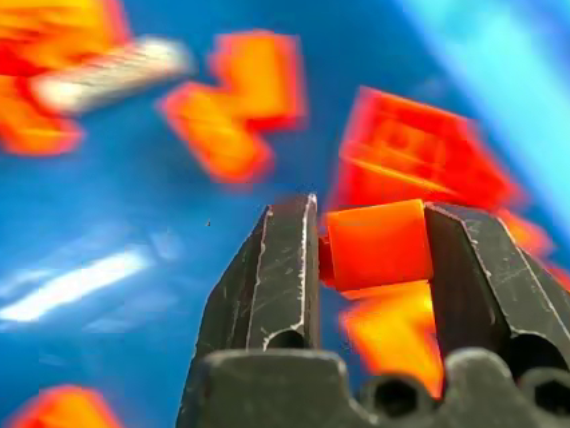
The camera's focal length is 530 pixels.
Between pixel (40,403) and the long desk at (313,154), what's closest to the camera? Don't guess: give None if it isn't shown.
None
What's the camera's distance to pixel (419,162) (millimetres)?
approximately 159 mm
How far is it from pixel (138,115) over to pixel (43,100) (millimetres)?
approximately 30 mm
